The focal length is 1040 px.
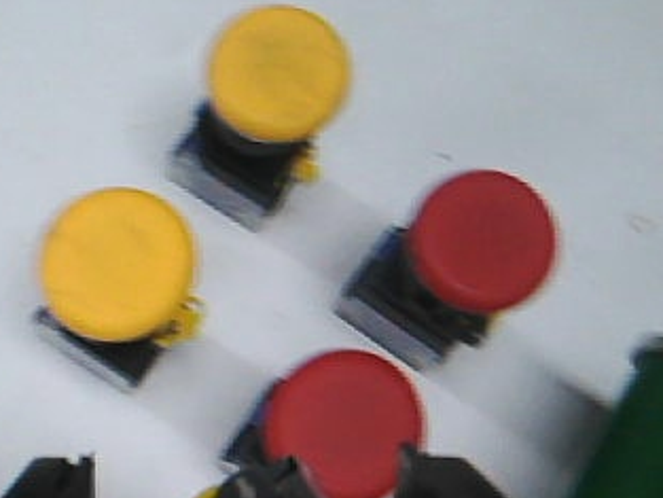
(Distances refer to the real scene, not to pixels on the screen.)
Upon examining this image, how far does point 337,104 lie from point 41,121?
111 mm

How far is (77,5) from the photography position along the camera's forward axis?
341 mm

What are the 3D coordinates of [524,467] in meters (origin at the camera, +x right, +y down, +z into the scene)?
(0.059, 0.067, 0.325)

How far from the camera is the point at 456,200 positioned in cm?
26.4

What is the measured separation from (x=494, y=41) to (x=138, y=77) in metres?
0.124

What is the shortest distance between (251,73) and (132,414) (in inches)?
4.31

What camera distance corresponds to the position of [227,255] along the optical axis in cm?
32.5

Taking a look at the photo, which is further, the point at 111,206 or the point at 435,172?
the point at 435,172

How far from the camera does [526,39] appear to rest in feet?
1.221

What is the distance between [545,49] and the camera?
0.372 metres

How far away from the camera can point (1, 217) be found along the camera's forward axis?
12.37 inches

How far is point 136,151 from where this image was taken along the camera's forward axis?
33.0cm

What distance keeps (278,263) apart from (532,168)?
94 mm

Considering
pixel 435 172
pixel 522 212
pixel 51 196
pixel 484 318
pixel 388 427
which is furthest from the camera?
pixel 435 172

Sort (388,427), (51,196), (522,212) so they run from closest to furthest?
1. (388,427)
2. (522,212)
3. (51,196)

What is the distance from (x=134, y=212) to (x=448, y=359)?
126 millimetres

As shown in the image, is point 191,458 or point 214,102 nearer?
point 214,102

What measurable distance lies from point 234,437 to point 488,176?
10.9 centimetres

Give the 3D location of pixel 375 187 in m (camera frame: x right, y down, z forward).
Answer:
(0.014, -0.020, 0.343)

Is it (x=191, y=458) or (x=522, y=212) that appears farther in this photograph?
(x=191, y=458)

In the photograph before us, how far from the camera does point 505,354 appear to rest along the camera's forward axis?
33.5 centimetres

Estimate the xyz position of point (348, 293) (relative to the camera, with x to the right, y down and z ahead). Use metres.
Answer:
(0.005, 0.013, 0.309)

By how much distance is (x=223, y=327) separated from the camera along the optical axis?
12.51 inches
